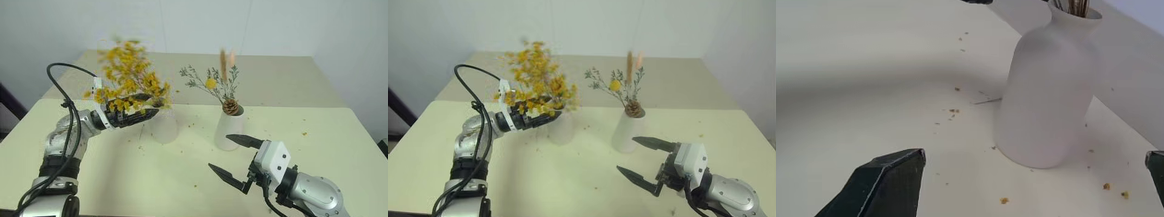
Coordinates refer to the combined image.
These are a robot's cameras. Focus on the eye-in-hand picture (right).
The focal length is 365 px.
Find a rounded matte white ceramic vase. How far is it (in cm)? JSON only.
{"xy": [1047, 88], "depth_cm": 28.9}
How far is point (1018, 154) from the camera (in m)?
0.327
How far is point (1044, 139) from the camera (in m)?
0.314
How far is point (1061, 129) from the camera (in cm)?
31.2
